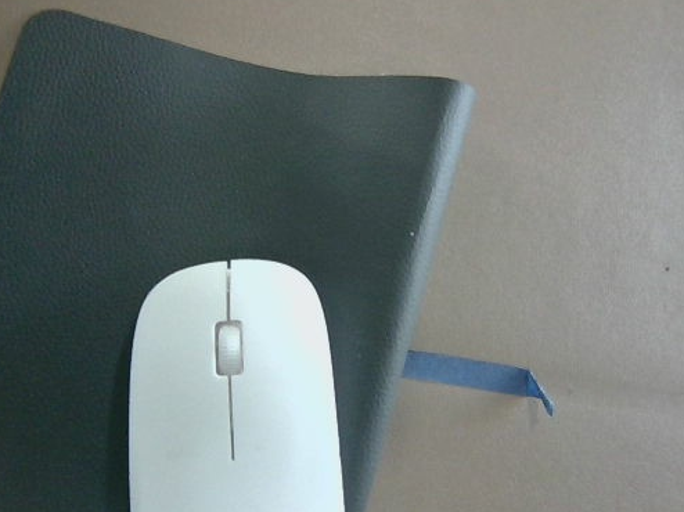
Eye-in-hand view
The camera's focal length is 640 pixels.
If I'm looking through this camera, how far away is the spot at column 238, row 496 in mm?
170

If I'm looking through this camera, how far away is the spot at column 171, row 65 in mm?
220

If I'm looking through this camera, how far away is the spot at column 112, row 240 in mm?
203

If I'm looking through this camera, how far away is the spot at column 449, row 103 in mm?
232

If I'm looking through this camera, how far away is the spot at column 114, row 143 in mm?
210

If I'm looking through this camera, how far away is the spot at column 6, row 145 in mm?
200

